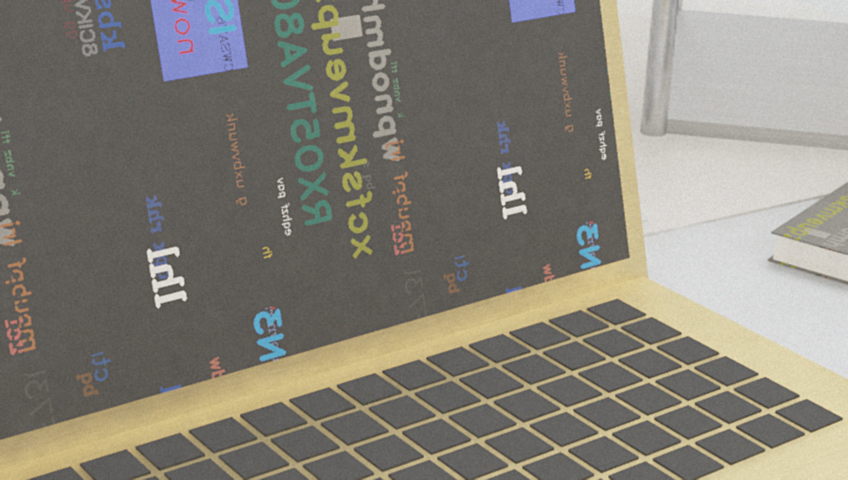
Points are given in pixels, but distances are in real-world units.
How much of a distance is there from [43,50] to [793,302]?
1.060 ft

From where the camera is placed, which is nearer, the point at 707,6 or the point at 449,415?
the point at 449,415

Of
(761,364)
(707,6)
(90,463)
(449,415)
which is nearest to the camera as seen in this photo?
(90,463)

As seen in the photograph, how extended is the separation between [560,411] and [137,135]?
0.17 meters

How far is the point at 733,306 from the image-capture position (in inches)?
25.80

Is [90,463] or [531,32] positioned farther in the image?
[531,32]

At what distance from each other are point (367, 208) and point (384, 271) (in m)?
0.02

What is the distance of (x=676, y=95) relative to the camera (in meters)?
0.88

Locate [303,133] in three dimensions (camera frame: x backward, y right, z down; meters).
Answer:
(-0.553, -0.041, -0.036)

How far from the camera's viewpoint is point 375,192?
57.2cm

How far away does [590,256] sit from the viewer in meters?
0.63

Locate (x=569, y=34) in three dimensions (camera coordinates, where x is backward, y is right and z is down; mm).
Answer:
(-619, 55, -78)

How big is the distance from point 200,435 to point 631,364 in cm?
15.7

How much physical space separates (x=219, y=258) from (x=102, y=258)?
4.2 centimetres

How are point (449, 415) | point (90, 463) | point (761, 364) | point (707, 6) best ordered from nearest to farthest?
1. point (90, 463)
2. point (449, 415)
3. point (761, 364)
4. point (707, 6)

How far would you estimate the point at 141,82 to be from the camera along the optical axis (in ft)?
1.70

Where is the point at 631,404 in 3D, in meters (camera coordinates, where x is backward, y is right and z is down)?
(-0.550, 0.070, 0.056)

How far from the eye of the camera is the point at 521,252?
0.61 meters

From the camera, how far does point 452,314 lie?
0.59m

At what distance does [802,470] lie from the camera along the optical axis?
0.52m

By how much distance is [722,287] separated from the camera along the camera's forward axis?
67.2cm

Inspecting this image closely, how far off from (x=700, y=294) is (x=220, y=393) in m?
0.22
